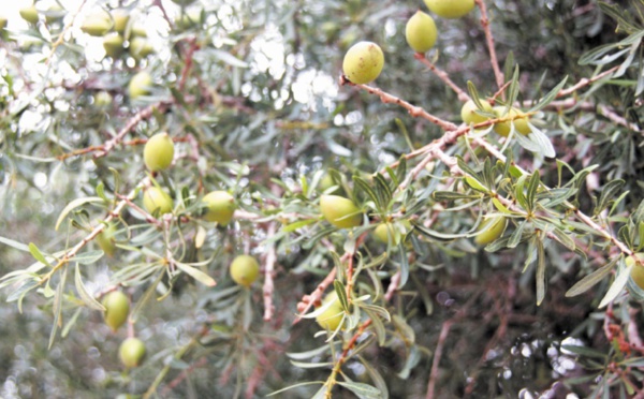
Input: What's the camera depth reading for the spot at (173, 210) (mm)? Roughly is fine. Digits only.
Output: 633
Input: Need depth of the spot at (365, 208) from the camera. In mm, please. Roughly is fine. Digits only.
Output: 593
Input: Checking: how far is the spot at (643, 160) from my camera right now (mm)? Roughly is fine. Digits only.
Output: 679
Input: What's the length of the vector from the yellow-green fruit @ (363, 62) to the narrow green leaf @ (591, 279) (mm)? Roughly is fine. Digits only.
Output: 179
